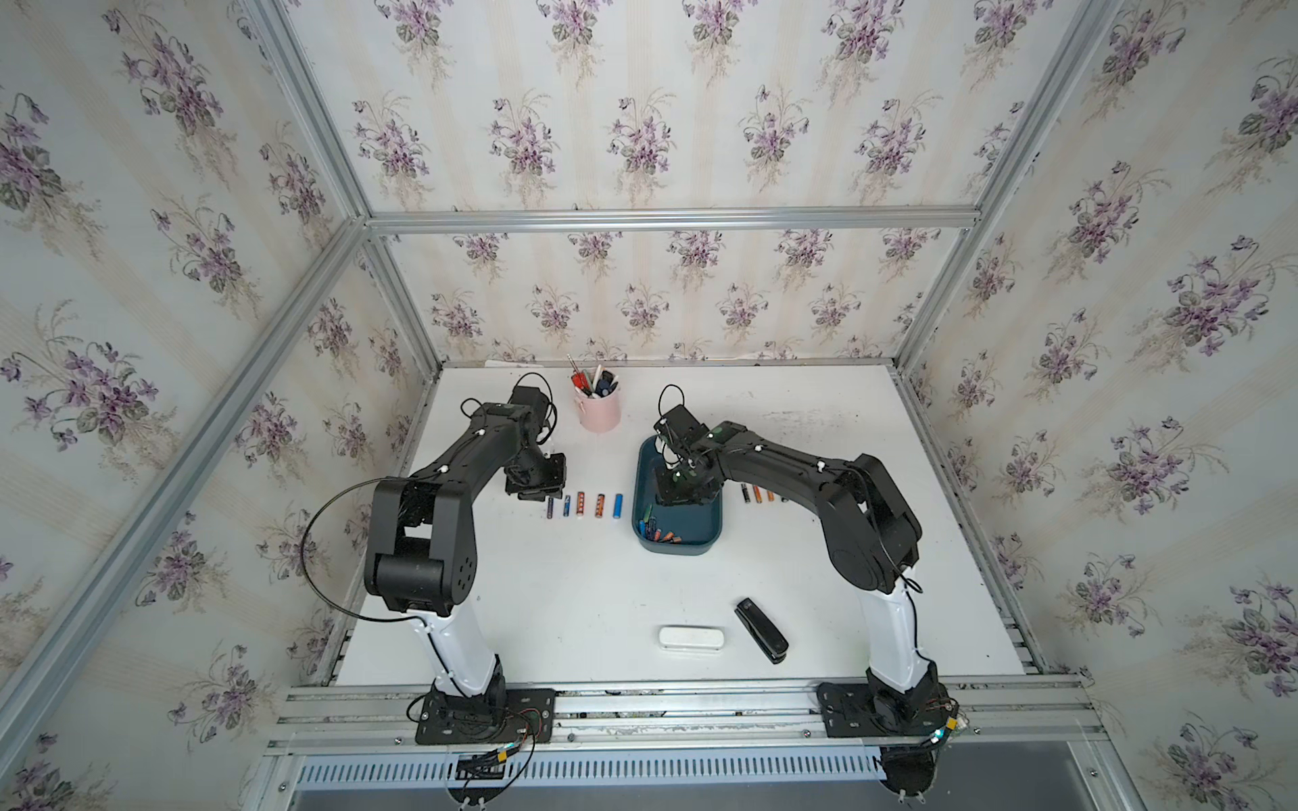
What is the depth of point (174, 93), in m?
0.597
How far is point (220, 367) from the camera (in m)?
0.669
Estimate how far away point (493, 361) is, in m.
1.250
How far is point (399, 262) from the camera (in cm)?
104.4
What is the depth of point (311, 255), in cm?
84.1
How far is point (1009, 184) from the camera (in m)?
0.898
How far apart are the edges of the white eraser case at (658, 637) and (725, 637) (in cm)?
10.7
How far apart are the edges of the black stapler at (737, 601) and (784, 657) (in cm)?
10.8
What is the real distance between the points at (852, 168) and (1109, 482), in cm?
66.9
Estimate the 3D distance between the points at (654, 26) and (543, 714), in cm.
106.4
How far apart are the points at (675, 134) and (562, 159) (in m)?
0.209
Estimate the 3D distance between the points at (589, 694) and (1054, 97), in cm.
120.6
